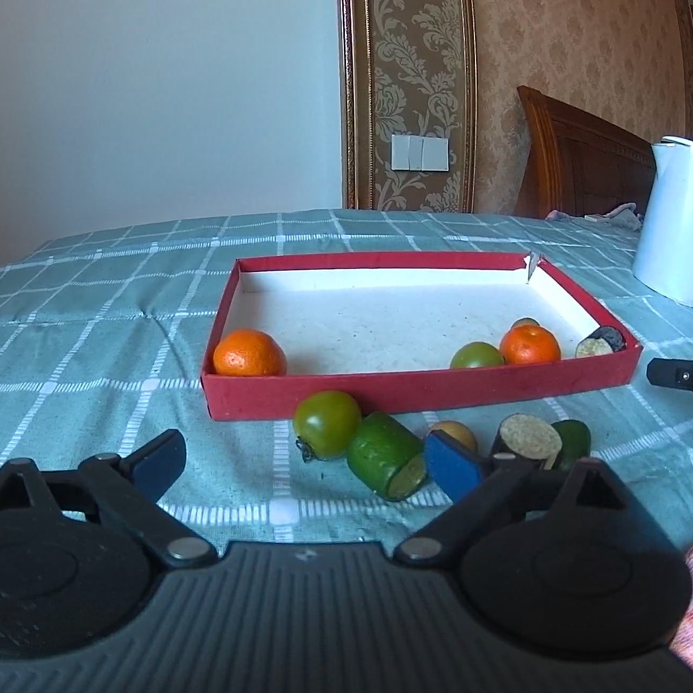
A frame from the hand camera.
Is the strip of image to the left of the carved wooden headboard at 585,164 narrower than the strip to its right?
Answer: no
Taking min over x of the image's centre point and the carved wooden headboard at 585,164, which would be picked, the centre or the object?
Answer: the centre
